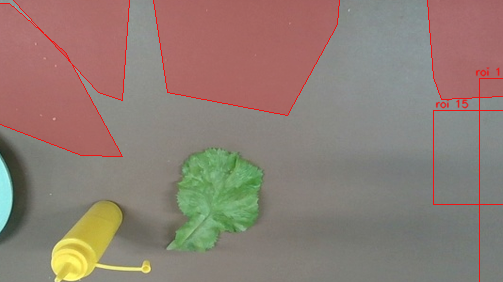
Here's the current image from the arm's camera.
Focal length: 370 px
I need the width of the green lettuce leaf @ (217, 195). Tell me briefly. 11.4 cm
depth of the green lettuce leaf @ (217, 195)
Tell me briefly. Close to 49.7 cm.
